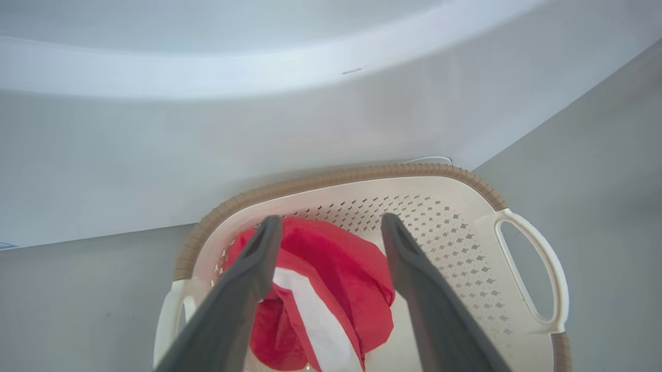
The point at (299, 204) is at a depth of 23.5 cm.
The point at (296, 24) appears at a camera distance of 11.3 cm.
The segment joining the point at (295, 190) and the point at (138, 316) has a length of 24.9 cm.
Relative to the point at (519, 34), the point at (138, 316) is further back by 15.8 cm.
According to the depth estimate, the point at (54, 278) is 28.0 cm from the camera.
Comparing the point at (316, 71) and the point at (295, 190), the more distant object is the point at (295, 190).
